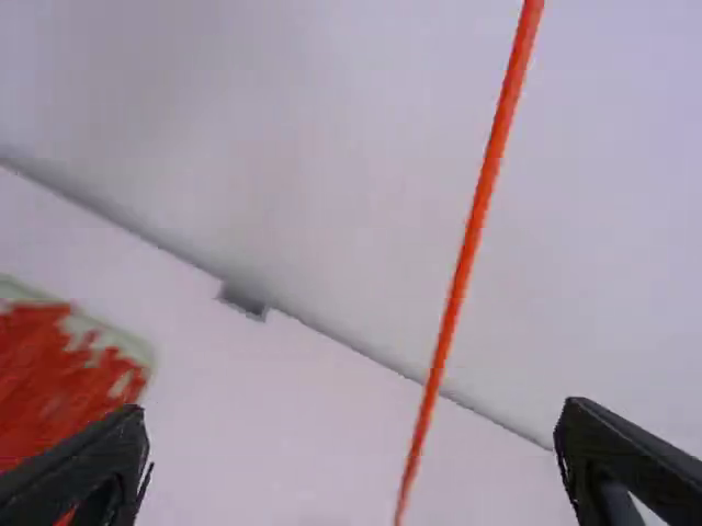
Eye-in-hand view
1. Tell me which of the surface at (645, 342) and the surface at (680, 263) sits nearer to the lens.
the surface at (680, 263)
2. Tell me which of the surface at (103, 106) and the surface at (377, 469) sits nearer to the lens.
the surface at (103, 106)
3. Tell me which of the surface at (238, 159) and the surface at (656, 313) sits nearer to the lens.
the surface at (238, 159)
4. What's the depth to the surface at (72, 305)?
396 millimeters
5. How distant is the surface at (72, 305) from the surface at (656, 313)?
677 millimeters
